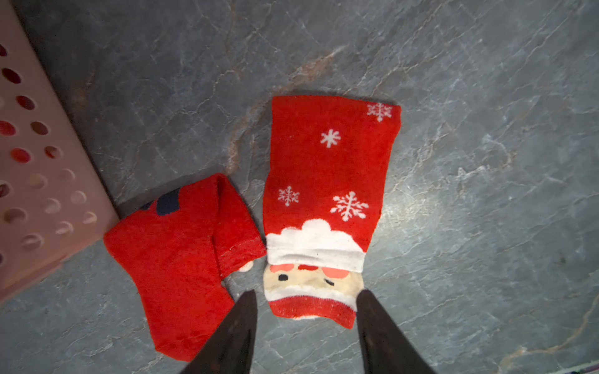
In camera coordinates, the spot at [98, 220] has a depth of 15.1 cm.
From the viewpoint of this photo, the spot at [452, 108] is 13.8 cm away.
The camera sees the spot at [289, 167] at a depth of 14.3 cm.
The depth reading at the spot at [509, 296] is 16.9 cm.
